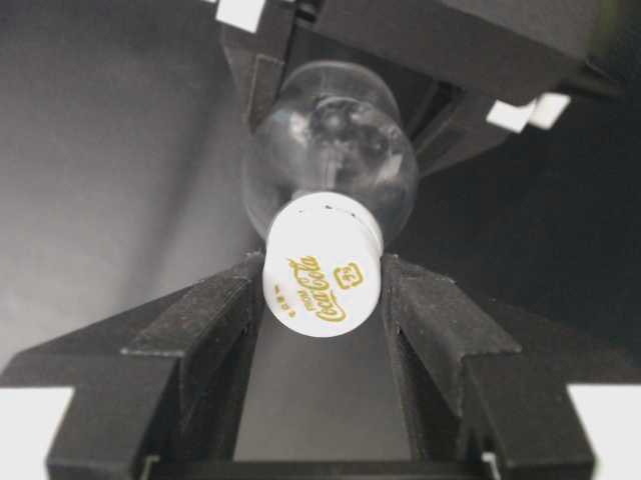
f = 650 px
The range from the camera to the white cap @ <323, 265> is 5.9 inches.
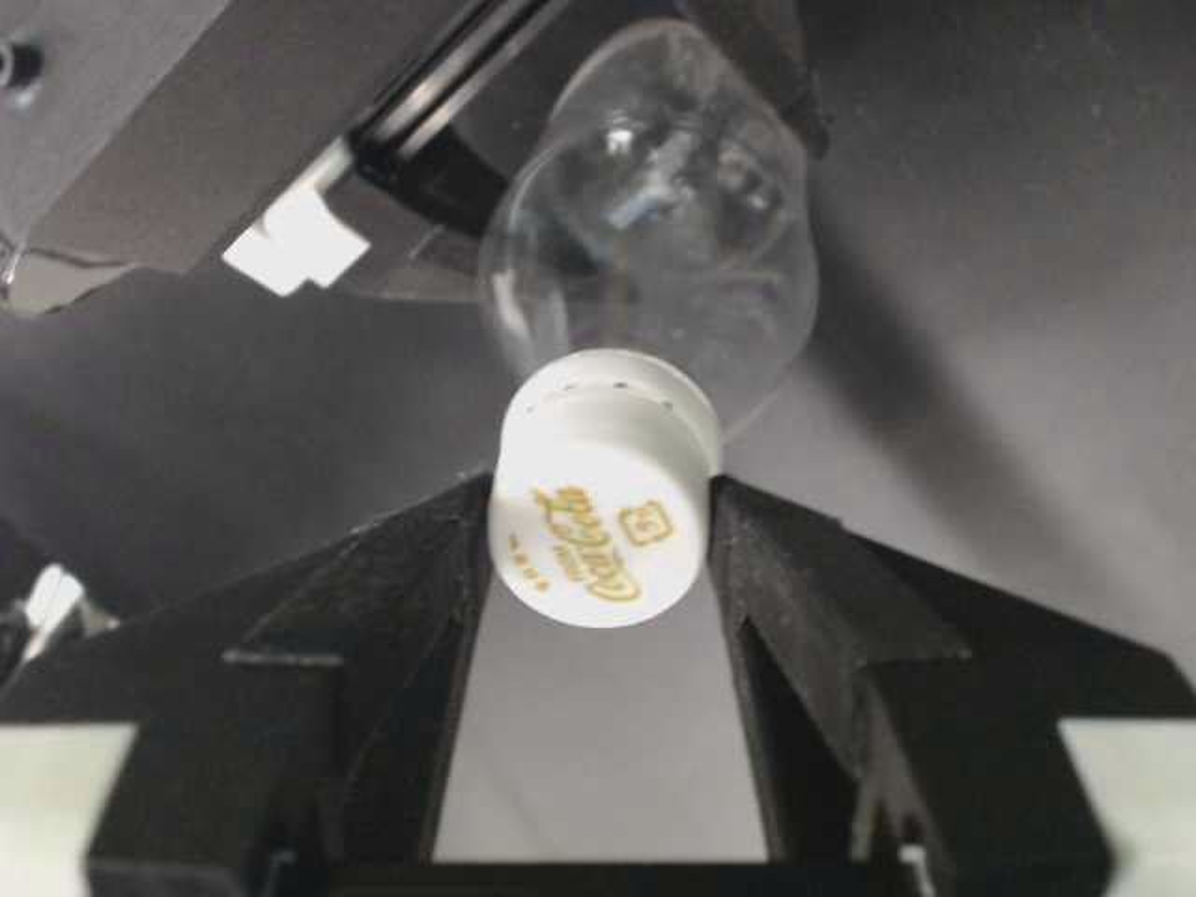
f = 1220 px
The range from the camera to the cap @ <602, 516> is 6.0 inches.
